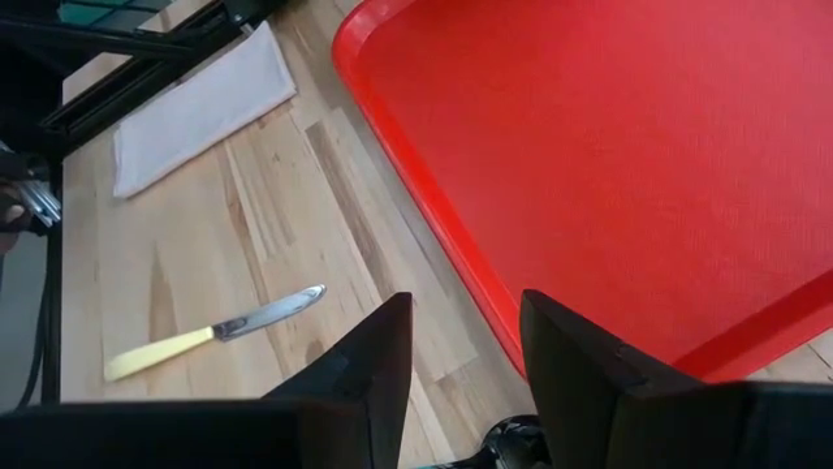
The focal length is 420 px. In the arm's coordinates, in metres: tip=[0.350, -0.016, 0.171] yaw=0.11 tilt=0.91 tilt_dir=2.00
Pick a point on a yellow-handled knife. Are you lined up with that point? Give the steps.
Yellow-handled knife: pixel (143, 357)
Where the gripper would land if lowered straight down: (550, 393)
Gap right in the image ≈ -0.331 m
Gap up in the image ≈ 0.043 m
Image right, in the arm's axes = (cos(yaw), sin(yaw)) = (cos(0.11), sin(0.11)) = (0.994, 0.110)
Image up, in the arm's axes = (-sin(yaw), cos(yaw)) = (-0.110, 0.994)
Move = gap right × image right + gap up × image up = -0.331 × (0.994, 0.110) + 0.043 × (-0.110, 0.994) = (-0.334, 0.006) m
Goal = tip + move = (0.350, -0.016) + (-0.334, 0.006) = (0.016, -0.010) m
Length of the move = √((-0.334)² + 0.006²) = 0.334 m
Lined up (within 0.02 m)? 0.334 ≥ 0.02, so no
